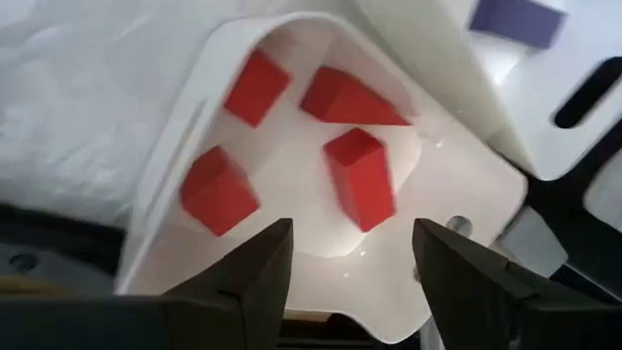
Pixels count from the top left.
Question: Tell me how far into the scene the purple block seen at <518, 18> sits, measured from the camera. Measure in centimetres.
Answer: 21.0 centimetres

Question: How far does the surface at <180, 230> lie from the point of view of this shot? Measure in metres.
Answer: 0.194 metres

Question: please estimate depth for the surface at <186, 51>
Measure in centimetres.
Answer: 15.6 centimetres

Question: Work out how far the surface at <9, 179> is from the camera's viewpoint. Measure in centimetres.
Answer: 15.1 centimetres

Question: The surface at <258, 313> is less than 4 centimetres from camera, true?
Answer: no

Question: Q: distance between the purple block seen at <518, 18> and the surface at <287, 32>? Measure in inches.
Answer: 6.2 inches

